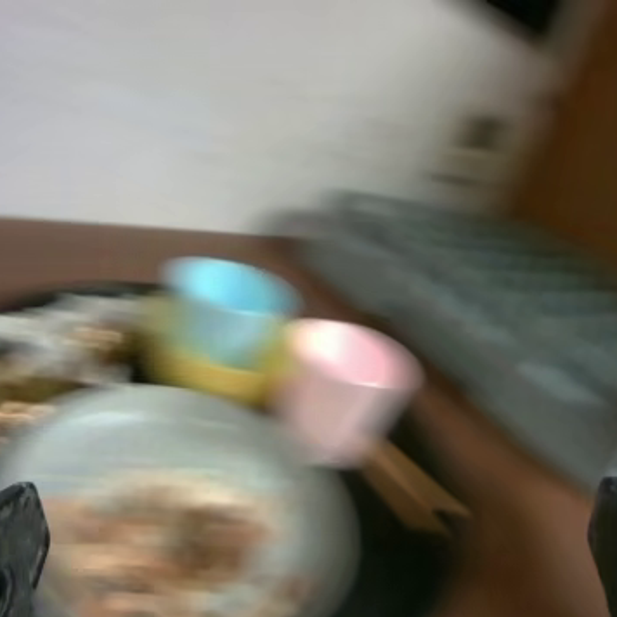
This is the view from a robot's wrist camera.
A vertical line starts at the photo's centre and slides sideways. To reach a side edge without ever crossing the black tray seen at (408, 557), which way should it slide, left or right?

left

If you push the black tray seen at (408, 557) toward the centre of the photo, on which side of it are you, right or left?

right

